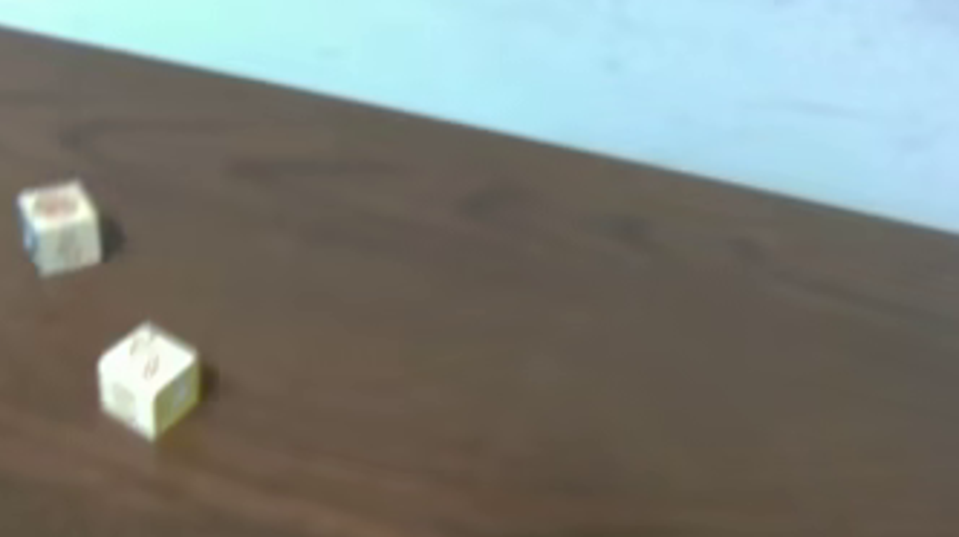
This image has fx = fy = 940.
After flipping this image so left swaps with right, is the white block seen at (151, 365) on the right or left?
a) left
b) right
b
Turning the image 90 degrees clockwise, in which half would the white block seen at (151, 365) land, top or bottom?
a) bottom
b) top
b
